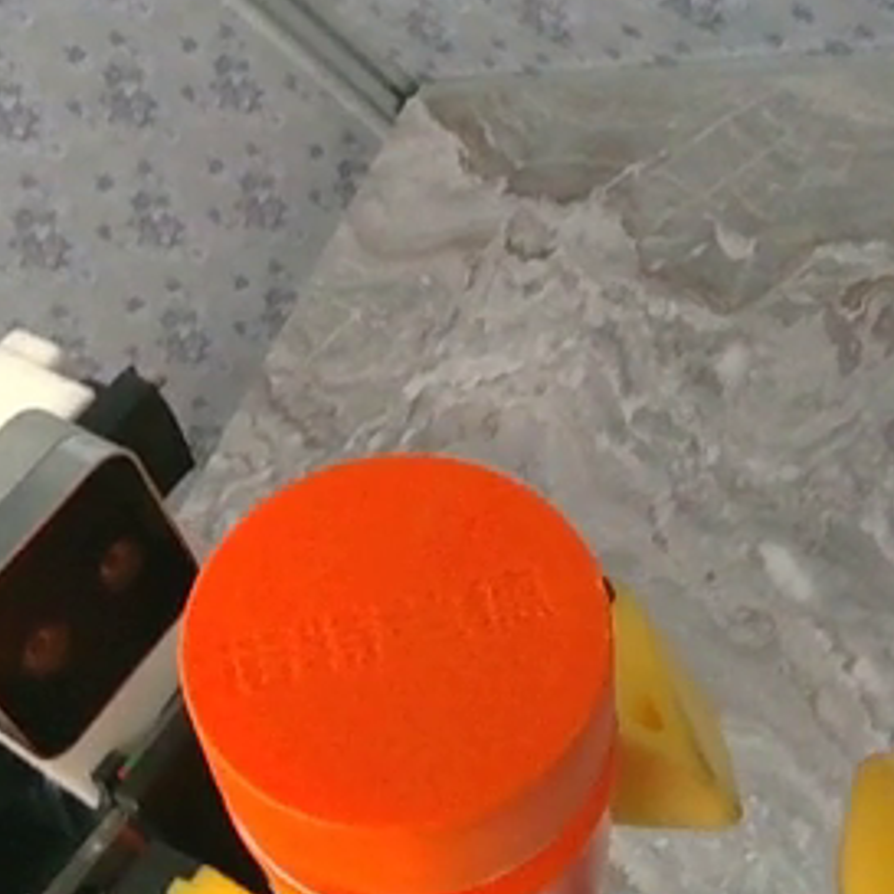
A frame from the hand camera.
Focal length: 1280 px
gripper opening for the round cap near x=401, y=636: 4.7 cm
